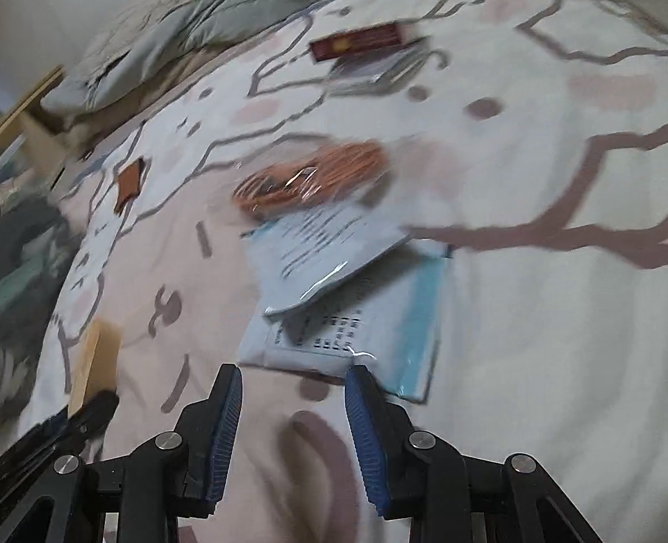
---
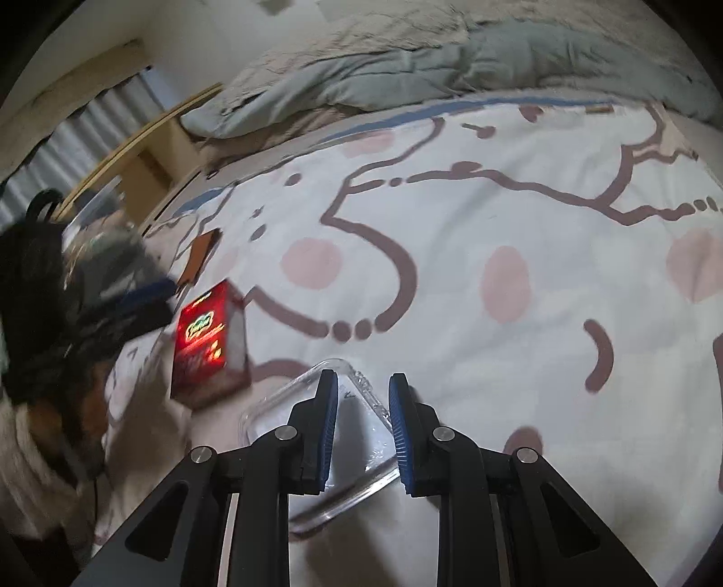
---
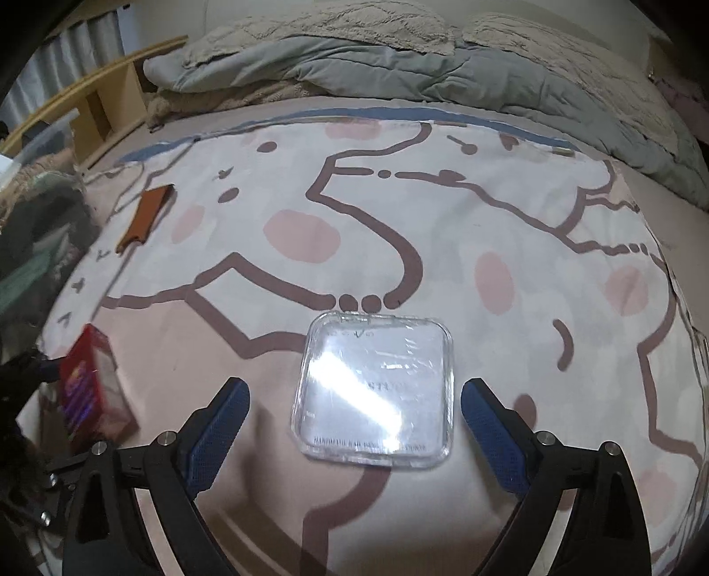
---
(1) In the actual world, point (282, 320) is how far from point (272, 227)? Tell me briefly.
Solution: The distance is about 8.4 centimetres.
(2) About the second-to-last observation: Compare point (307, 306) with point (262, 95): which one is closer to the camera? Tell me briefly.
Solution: Point (307, 306) sits closer.
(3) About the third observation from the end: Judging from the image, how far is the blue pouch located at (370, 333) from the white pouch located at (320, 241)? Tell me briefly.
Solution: Just about 5.4 centimetres.
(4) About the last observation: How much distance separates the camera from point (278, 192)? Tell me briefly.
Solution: Its depth is about 22.1 centimetres.
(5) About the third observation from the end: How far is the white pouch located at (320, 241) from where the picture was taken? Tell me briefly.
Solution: About 16.6 centimetres.
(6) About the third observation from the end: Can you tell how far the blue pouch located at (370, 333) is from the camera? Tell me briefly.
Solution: Somewhere near 13.4 centimetres.
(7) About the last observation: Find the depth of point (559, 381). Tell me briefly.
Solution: Approximately 11.9 centimetres.
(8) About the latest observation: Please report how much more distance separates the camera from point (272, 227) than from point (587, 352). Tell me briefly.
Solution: Approximately 7.2 centimetres.
